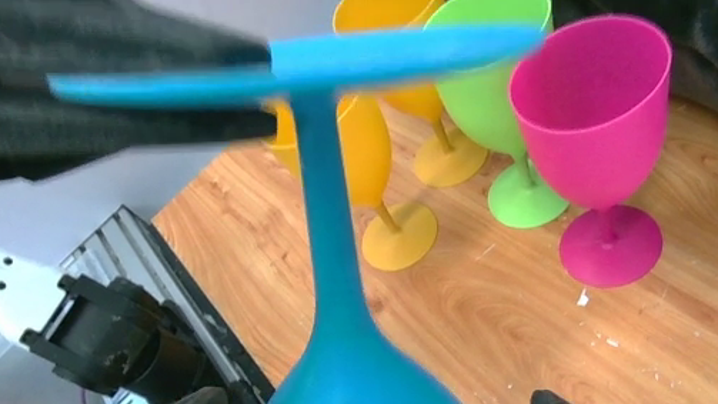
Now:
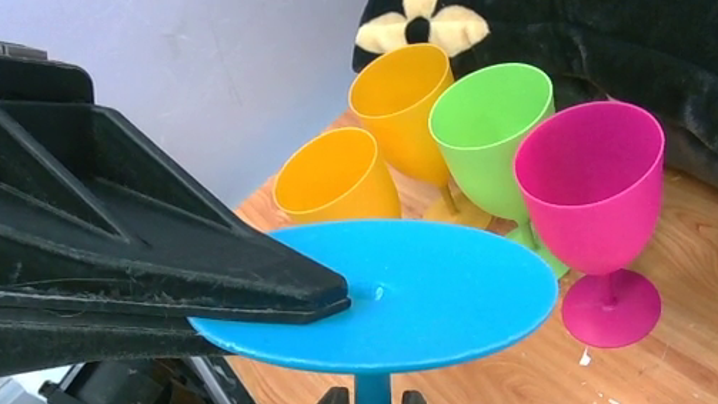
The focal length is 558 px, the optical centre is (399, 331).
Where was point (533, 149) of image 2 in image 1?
[530, 70]
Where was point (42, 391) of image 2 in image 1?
[23, 340]
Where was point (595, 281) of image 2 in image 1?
[595, 218]
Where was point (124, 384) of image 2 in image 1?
[109, 332]
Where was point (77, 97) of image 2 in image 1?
moved
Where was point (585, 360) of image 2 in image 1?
[583, 300]
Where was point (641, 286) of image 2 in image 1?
[642, 222]
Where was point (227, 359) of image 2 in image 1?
[217, 306]
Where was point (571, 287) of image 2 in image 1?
[570, 225]
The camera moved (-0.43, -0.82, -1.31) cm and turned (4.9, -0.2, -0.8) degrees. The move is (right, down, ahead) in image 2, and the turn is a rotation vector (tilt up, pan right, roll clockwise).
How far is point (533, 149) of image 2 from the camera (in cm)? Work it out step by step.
In image 1: (530, 70)
Lens distortion: small
Corrected for the turn = (530, 70) rotated by (-4.9, 0.2, 0.8) degrees = (531, 128)
Shift in y = 128 − 149 = -21 px
Pixels from centre = 128 − 331 = -203 px
Depth = (focal length × move down − pixels from centre × move ahead) ÷ shift = (558 × (-0.82) − (-203) × (-1.31)) ÷ (-21) = (-457.56 − 265.93) ÷ (-21) = -723.49 ÷ (-21) = 34.5 cm
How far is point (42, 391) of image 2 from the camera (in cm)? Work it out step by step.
In image 1: (23, 340)
Lens distortion: small
Corrected for the turn = (23, 340) rotated by (-4.9, 0.2, 0.8) degrees = (24, 383)
Shift in x = 24 − 42 = -18 px
Pixels from centre = 24 − 399 = -375 px
Depth = (focal length × move right − pixels from centre × move ahead) ÷ shift = (558 × (-0.43) − (-375) × (-1.31)) ÷ (-18) = (-239.94 − 491.25) ÷ (-18) = -731.19 ÷ (-18) = 40.6 cm
